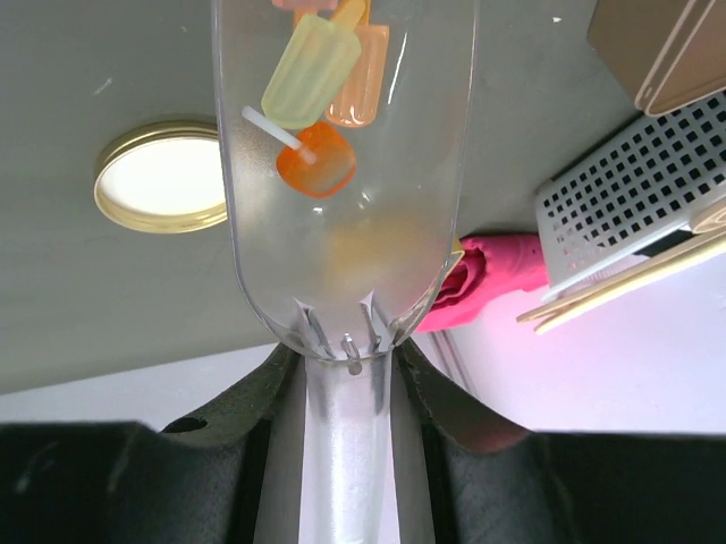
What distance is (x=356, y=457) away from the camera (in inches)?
4.89

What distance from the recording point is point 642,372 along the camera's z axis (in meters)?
0.58

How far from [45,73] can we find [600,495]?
0.706ft

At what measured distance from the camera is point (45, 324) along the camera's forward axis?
0.35m

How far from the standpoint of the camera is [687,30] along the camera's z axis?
0.19 m

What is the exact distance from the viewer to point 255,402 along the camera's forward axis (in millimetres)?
84

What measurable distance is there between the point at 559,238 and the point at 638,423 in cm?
34.6

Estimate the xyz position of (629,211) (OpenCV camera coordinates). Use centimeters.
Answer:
(21.9, -5.3, 36.2)

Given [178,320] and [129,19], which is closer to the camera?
[129,19]

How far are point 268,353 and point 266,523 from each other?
0.58 m

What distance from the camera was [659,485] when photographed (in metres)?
0.03

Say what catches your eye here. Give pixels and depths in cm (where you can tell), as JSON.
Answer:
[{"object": "clear plastic scoop", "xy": [340, 170]}, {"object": "gold jar lid", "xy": [168, 176], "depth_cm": 23.7}]

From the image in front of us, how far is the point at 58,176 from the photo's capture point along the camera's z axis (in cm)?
21.6

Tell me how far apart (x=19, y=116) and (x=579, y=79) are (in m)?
0.32

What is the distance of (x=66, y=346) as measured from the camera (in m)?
0.40

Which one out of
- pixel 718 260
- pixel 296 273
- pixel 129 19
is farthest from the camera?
pixel 718 260

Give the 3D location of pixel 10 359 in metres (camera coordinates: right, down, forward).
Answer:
(-0.311, 0.074, 0.388)

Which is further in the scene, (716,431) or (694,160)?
(716,431)
